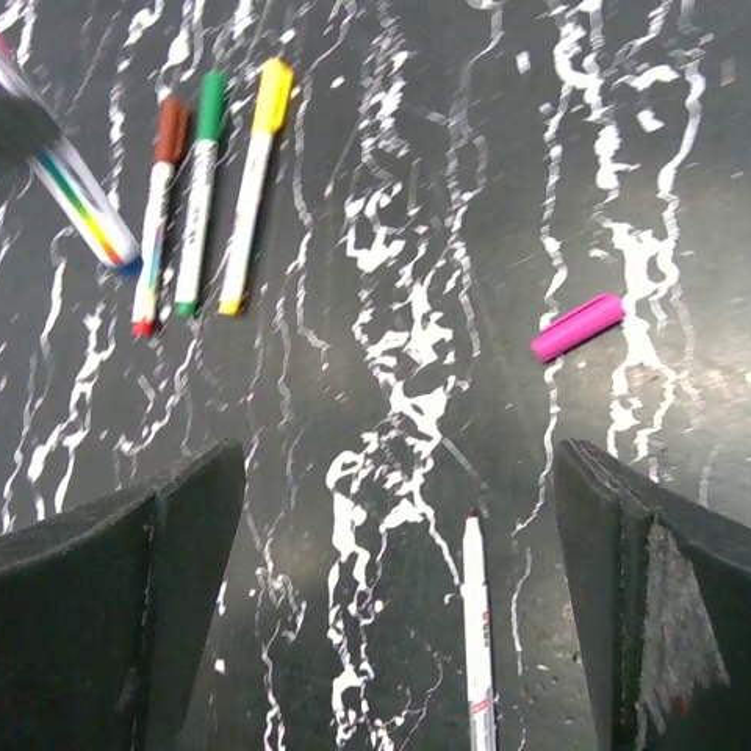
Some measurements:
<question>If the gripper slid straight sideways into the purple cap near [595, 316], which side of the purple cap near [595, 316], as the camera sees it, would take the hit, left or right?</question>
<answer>left</answer>
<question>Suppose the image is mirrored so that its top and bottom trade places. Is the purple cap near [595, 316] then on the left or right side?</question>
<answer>right</answer>
